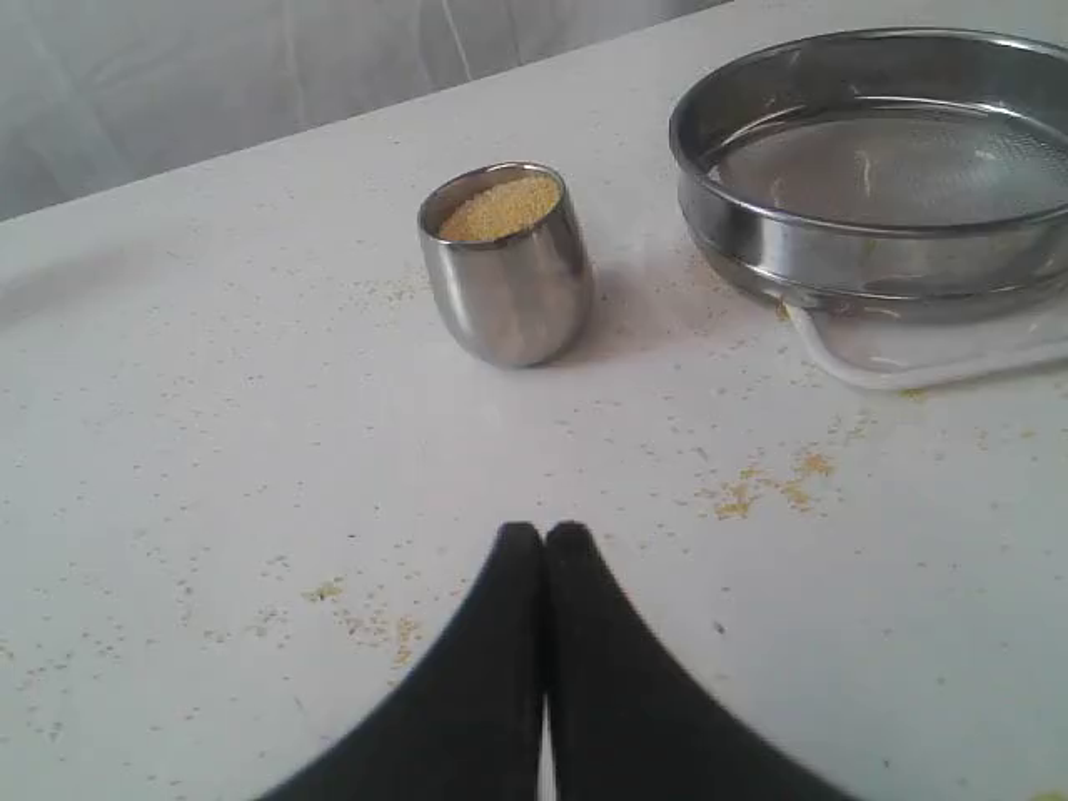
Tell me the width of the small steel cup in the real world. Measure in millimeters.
67 millimetres
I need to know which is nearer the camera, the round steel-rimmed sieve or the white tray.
The white tray
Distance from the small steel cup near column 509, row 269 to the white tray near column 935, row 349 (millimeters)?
177 millimetres
